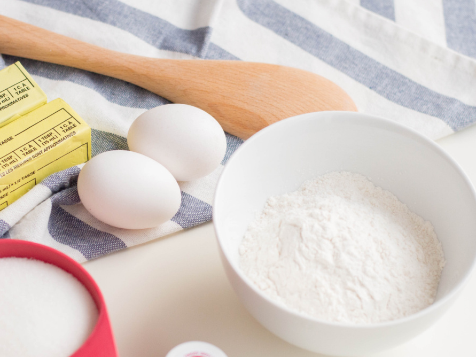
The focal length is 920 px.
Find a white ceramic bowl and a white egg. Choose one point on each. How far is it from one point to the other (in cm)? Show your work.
White ceramic bowl: pixel (388, 172), depth ≈ 50.2 cm
White egg: pixel (128, 189), depth ≈ 50.1 cm
Gap in the image plane ≈ 14.2 cm
Depth gap = 50.2 - 50.1 = 0.1 cm
Total distance = √(gap in the image plane² + depth gap²) = √(14.2² + 0.1²) = 14.2 cm
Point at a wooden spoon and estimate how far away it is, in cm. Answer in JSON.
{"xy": [163, 77], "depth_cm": 58.7}
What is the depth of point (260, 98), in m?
0.57
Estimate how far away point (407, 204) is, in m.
0.50
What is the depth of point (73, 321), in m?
0.44
